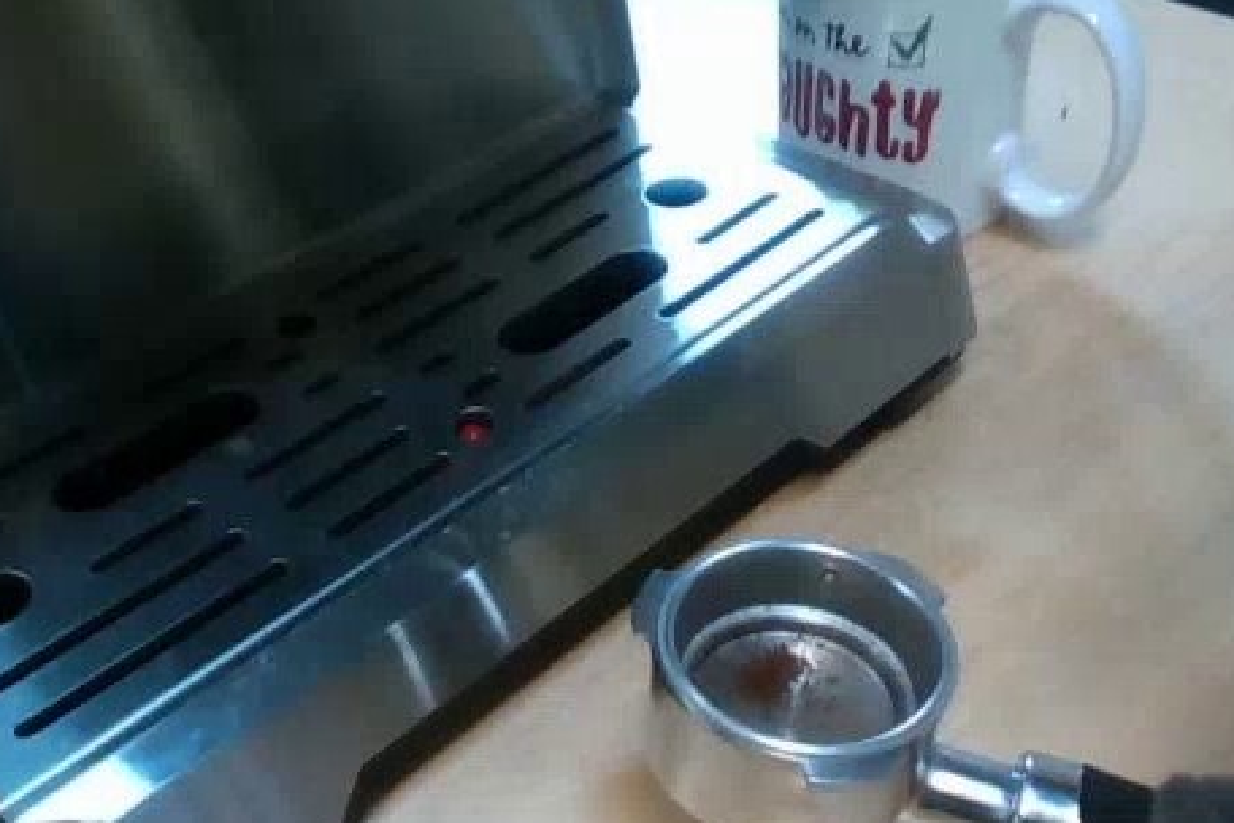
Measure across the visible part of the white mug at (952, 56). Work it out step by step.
Real size ≈ 10.9 cm
Edge pixels: (780, 56), (1140, 56)
Size in the image = 1140 − 780 = 360 px
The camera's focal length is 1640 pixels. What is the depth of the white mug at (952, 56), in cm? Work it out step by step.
Depth = focal length × real size / size in the image = 1640 × 10.9 / 360 = 49.7 cm
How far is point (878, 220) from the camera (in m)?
0.45
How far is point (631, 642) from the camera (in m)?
0.41
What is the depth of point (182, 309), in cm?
43.3
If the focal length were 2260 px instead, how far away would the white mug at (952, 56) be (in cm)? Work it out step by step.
Depth = focal length × real size / size in the image = 2260 × 10.9 / 360 = 68.4 cm
